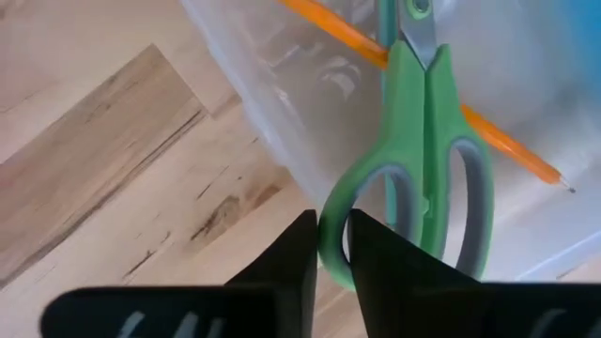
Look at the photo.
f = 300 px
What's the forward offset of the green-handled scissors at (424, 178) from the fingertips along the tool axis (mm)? 7 mm
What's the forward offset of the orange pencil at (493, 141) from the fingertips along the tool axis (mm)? 41 mm
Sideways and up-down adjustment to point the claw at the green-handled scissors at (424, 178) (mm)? Right 33 mm / up 13 mm
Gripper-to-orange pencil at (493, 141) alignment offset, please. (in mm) Right 77 mm / up 18 mm
